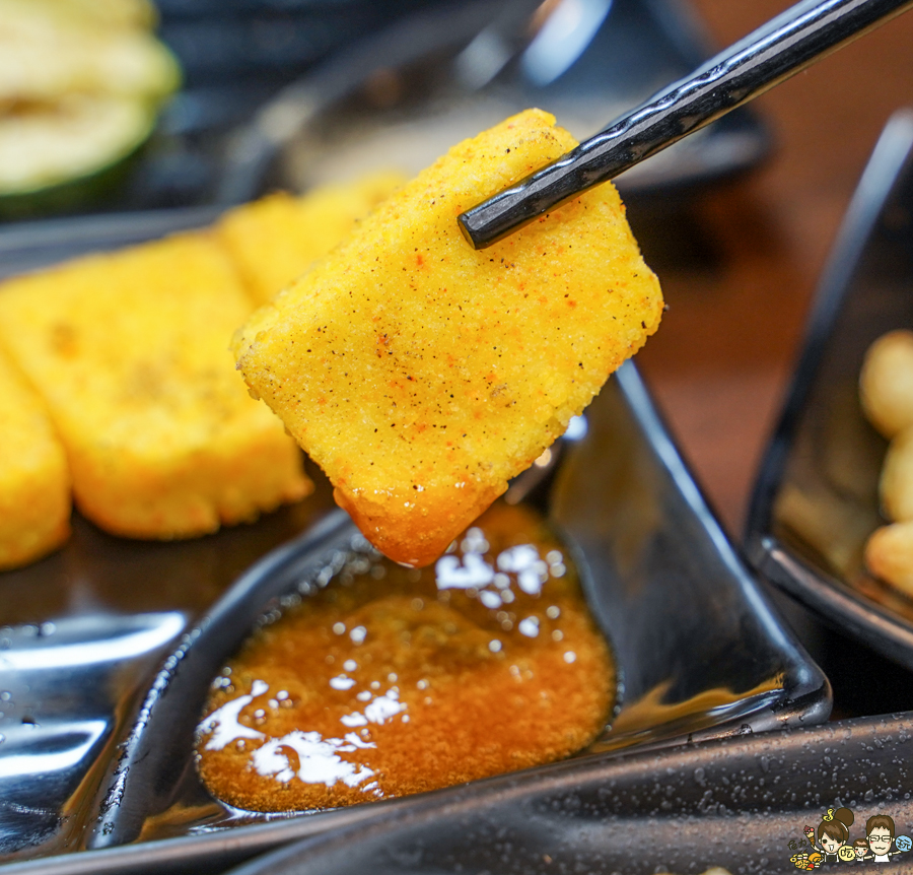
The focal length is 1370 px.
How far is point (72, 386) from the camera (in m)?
0.209
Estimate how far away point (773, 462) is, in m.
0.200
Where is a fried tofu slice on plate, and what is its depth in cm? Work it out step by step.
Position in the image: (449, 341)
Edges: (328, 475), (600, 187)
Apparent size = √((600 − 328)² + (475 − 187)²) = 396 px
Real size ≈ 4.5 cm
Depth = focal length × real size / apparent size = 1370 × 4.5 / 396 = 15.6 cm
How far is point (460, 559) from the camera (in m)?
0.207
